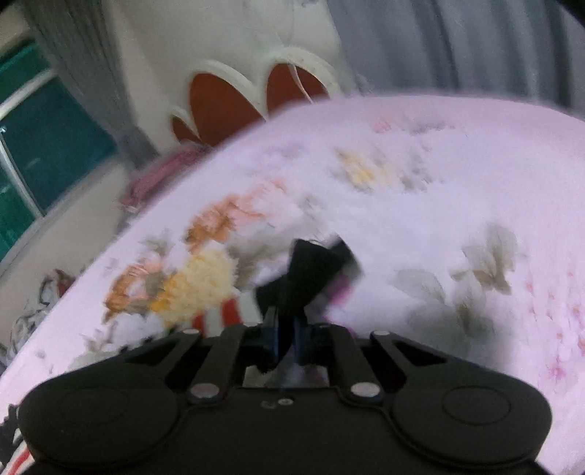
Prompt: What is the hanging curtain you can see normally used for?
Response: It is used to cover a window for privacy and to block light.

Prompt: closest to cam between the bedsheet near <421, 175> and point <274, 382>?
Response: point <274, 382>

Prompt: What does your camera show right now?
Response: A black gripper is held over a pale, floral-patterned cloth, with a curtain and a window blurred in the background.

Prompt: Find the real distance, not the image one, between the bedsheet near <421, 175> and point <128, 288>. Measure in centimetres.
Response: Approximately 39.6 centimetres.

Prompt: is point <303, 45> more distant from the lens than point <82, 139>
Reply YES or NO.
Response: NO

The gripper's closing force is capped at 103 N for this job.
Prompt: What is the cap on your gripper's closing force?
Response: 103 N

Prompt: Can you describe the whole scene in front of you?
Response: A pale cloth with orange, yellow and grey floral patterns fills most of the view, and your black gripper reaches over it from the bottom. Behind it, out of focus, are brown arched shapes with pale edges, a grey curtain and a window on the left. More grey fabric hangs at the upper right.

